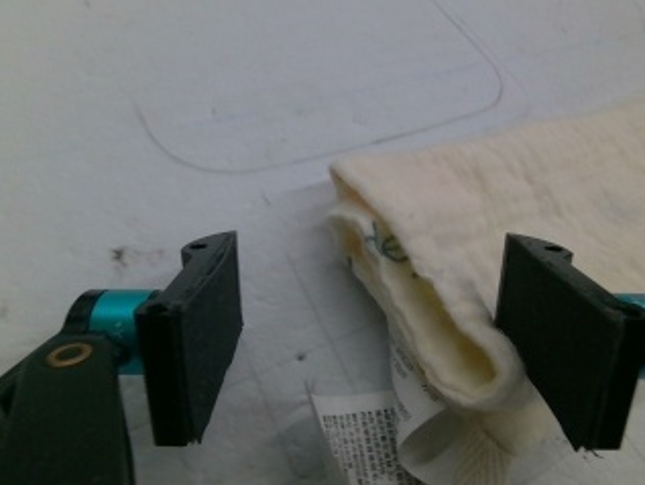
larger camera distance the spot at [430, 68] or the spot at [257, 188] = spot at [430, 68]
depth to the spot at [344, 320] (mm) = 114
real distance the spot at [257, 137] to the spot at [265, 418] (mm) = 86
the spot at [265, 418] distance from lens (mm) = 98
Distance (the spot at [430, 68], the spot at [383, 127]) (mm) = 45
